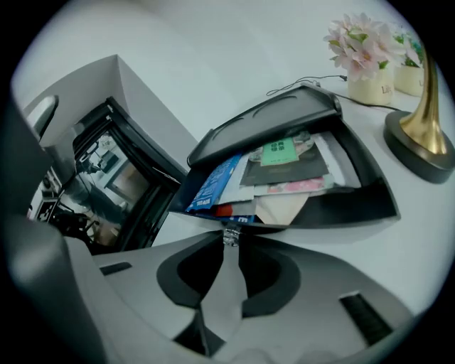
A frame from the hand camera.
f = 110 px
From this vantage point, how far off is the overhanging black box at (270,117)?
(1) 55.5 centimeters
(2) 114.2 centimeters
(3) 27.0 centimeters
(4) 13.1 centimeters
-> (4) 13.1 centimeters
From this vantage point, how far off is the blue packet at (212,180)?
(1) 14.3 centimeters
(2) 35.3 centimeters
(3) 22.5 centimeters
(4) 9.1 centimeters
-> (1) 14.3 centimeters
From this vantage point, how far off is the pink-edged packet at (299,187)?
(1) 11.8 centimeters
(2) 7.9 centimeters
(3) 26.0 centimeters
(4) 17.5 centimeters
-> (2) 7.9 centimeters
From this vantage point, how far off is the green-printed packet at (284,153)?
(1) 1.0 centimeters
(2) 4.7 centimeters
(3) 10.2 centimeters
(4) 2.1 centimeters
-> (3) 10.2 centimeters
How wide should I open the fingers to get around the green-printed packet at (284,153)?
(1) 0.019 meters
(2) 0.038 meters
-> (2) 0.038 meters
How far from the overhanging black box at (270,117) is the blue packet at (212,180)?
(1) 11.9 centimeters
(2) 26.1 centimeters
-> (1) 11.9 centimeters
